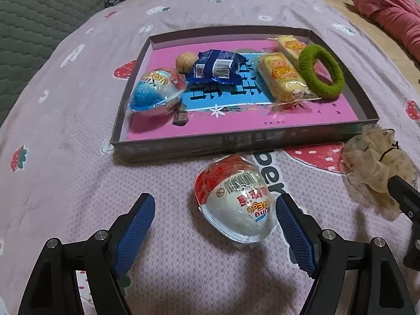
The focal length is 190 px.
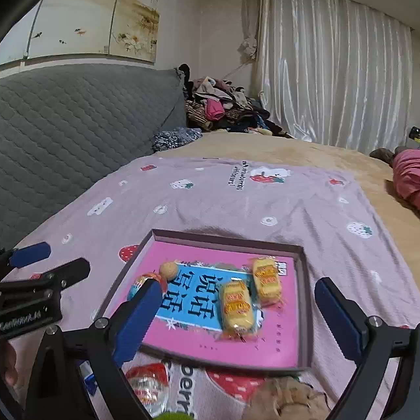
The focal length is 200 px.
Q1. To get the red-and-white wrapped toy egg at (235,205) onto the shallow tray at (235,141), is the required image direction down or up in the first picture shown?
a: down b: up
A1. b

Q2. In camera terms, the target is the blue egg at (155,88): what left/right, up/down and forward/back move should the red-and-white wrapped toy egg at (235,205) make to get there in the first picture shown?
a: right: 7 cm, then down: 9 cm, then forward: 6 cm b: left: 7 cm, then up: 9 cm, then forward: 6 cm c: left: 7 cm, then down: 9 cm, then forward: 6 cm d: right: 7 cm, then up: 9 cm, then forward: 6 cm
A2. b

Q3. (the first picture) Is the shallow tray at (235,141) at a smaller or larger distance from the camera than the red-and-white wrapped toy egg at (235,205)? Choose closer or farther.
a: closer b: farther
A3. b

